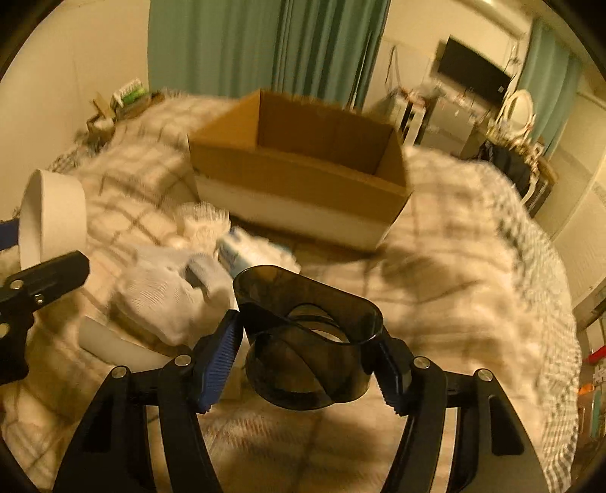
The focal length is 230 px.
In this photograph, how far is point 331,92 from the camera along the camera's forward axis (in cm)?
184.6

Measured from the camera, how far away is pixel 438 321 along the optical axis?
0.134 meters

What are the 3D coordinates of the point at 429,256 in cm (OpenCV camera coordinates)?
(11.6, 0.2, 19.3)

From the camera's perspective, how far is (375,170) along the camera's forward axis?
35.5 centimetres

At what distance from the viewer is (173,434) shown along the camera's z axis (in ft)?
0.125

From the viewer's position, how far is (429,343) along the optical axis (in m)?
0.129

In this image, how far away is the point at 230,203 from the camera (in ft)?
0.787

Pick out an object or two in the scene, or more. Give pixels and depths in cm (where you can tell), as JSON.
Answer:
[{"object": "small blue-white packet", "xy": [246, 254], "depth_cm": 16.3}, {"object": "dark smoky plastic cup", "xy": [307, 326]}, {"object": "open empty cardboard box", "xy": [299, 178], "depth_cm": 20.0}]

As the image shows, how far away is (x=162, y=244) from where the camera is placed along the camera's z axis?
205 millimetres

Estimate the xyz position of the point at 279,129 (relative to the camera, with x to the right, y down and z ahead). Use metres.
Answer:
(-0.039, -0.203, 0.341)

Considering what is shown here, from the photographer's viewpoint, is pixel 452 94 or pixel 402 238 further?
pixel 452 94

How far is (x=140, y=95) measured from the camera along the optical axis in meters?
0.391

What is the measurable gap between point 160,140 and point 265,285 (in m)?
0.332

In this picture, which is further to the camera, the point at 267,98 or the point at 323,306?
the point at 267,98

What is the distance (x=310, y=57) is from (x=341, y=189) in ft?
7.528

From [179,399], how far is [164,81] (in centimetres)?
121.4

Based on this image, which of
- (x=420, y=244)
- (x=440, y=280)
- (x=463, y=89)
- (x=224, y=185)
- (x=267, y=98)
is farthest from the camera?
(x=463, y=89)

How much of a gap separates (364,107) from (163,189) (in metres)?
2.262
